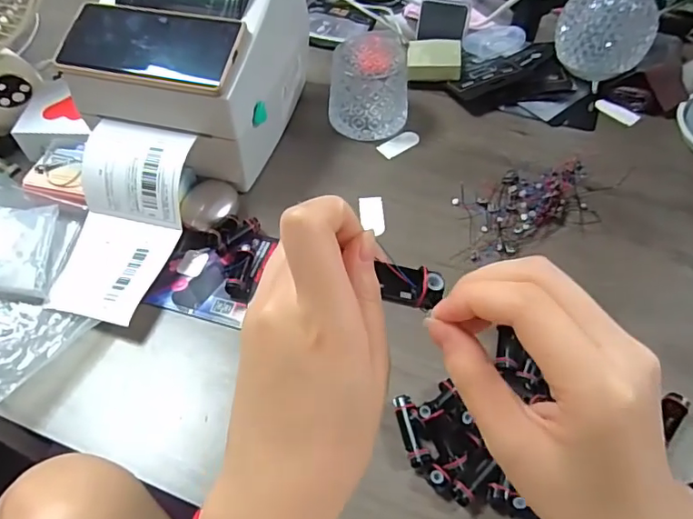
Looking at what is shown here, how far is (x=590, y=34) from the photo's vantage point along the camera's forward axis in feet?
1.912

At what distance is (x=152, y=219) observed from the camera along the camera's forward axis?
488 mm

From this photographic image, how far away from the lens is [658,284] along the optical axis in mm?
480

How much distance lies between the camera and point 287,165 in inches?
22.77

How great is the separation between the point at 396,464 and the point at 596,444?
229 millimetres

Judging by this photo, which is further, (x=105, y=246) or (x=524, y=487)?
(x=105, y=246)

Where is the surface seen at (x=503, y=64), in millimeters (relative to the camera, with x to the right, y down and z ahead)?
(192, -240, 645)

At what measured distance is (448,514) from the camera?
1.214 feet

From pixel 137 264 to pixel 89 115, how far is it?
0.503ft

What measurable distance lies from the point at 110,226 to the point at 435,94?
1.290 ft

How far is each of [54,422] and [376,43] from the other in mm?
482

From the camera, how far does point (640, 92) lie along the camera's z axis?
60.0 cm

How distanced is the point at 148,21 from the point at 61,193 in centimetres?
18.6

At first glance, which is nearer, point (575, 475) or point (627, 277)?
point (575, 475)

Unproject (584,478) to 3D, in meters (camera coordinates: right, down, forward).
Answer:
(0.082, 0.075, 0.188)

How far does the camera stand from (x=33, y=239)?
18.68 inches

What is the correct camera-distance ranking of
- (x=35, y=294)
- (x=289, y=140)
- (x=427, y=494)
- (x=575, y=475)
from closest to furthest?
(x=575, y=475) < (x=427, y=494) < (x=35, y=294) < (x=289, y=140)

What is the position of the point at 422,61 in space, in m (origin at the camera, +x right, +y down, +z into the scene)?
(0.093, -0.242, 0.639)

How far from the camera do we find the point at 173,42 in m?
0.454

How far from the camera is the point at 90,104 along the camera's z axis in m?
0.485

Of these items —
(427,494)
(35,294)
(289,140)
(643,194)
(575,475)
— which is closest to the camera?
(575,475)

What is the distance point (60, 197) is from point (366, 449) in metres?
0.433

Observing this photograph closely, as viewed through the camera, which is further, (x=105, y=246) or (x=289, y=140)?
(x=289, y=140)
